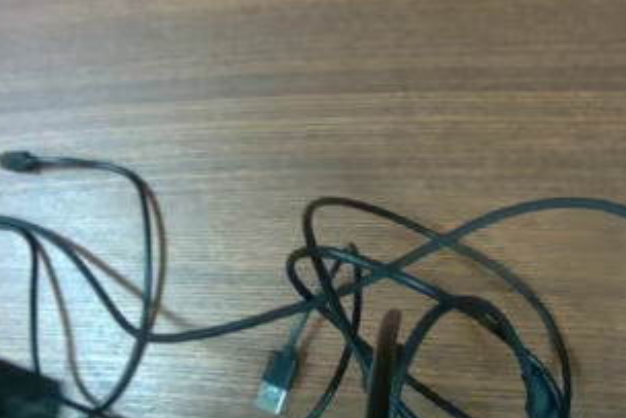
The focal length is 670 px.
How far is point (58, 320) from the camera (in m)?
0.36
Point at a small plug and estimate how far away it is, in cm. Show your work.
Position in the image: (283, 363)
Opposite edges: (266, 411), (289, 347)
Apparent size = √((289 − 266)² + (411 − 347)²) = 68 px
Actual size ≈ 3.3 cm
Distance from the camera = focal length × actual size / apparent size = 670 × 3.3 / 68 = 32.5 cm
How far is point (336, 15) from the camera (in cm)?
35.2
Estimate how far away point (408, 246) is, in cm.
32.7
